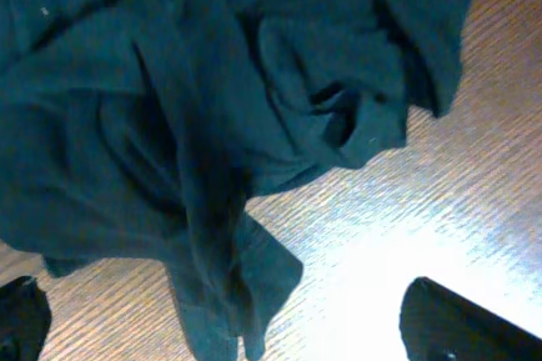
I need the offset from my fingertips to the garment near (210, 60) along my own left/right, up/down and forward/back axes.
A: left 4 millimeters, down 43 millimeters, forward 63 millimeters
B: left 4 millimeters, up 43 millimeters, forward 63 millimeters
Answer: B
